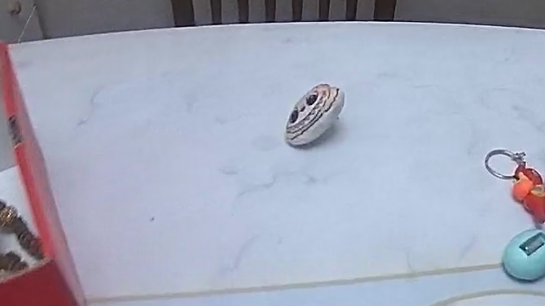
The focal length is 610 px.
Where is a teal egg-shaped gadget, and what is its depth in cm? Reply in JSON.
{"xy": [529, 254], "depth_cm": 38.5}
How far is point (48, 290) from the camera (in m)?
0.25
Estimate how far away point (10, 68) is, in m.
0.35
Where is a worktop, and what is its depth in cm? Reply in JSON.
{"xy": [222, 110], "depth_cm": 48.7}
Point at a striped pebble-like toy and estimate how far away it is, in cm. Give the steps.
Location: (316, 115)
Opposite edges: (286, 143), (340, 89)
Size in pixels = √((340 - 286)² + (143 - 89)²) = 76 px
Real size ≈ 5.7 cm
Depth = focal length × real size / size in pixels = 610 × 5.7 / 76 = 45.8 cm
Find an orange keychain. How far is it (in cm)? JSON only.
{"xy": [536, 197], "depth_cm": 42.8}
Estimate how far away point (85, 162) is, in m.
0.43
